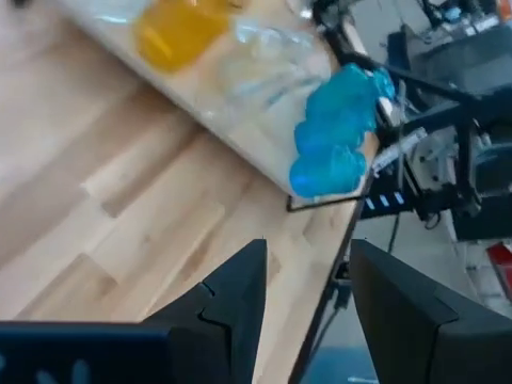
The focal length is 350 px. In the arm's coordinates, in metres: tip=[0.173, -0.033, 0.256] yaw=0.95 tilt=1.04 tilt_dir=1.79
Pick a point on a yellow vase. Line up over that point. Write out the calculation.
Yellow vase: pixel (180, 25)
Where the gripper would land: (42, 294)
Offset right in the image: about 0.032 m
Offset up in the image: about 0.237 m
Image right, in the arm's axes = (cos(yaw), sin(yaw)) = (cos(0.95), sin(0.95)) = (0.582, 0.813)
Image up, in the arm's axes = (-sin(yaw), cos(yaw)) = (-0.813, 0.582)
Move = offset right * image right + offset up * image up = 0.032 * (0.582, 0.813) + 0.237 * (-0.813, 0.582) = (-0.174, 0.164) m
Goal = tip + move = (0.173, -0.033) + (-0.174, 0.164) = (-0.001, 0.131) m
Distance to move = sqrt((-0.174)^2 + 0.164^2) = 0.239 m
Lined up before moving (within 0.02 m)? 0.239 >= 0.02, so no
